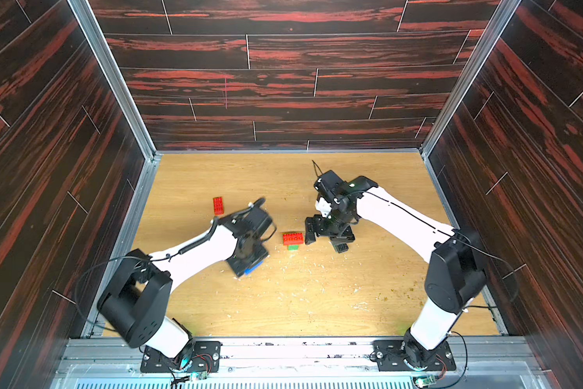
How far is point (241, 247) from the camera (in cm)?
63.1
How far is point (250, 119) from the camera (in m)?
1.122
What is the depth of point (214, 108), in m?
1.073
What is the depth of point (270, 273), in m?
0.901
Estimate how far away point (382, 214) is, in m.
0.565
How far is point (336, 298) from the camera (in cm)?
85.4
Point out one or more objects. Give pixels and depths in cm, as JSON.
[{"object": "blue long lego brick", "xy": [248, 271], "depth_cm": 85.1}, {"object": "red long lego brick", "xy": [292, 238], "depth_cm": 90.6}, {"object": "aluminium front rail", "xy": [308, 354], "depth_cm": 76.7}]
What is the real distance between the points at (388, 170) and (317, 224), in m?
0.544
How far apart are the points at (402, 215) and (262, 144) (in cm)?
78.5
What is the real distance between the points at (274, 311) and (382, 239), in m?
0.429
